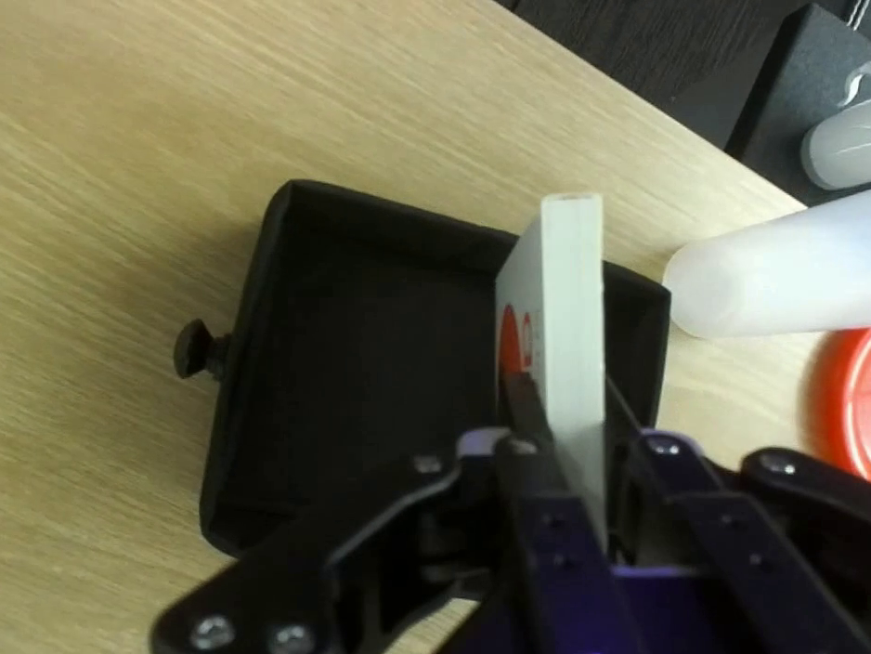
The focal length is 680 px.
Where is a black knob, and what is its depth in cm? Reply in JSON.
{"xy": [199, 354], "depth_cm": 26.5}
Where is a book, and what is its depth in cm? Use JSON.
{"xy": [550, 335], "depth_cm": 14.5}
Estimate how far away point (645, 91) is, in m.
1.292
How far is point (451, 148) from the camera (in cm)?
32.6
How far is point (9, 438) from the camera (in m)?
0.273
